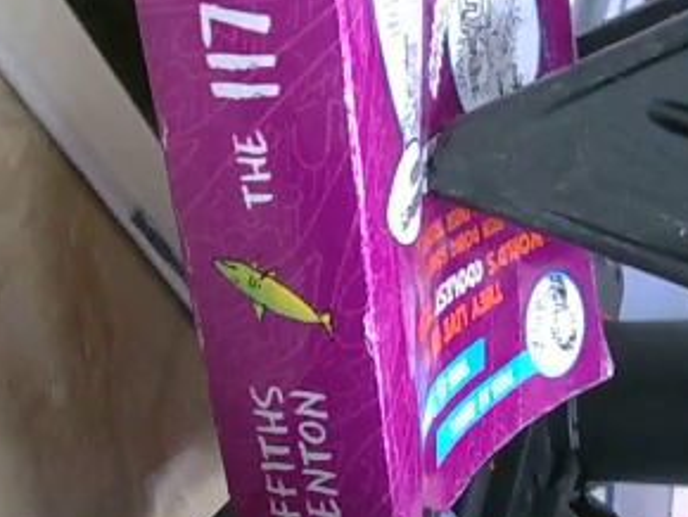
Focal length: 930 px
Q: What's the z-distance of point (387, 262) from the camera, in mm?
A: 108
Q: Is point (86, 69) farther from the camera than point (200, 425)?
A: No
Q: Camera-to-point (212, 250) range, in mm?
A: 105
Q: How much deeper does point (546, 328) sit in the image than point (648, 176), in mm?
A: 59
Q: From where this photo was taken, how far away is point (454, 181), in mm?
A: 146
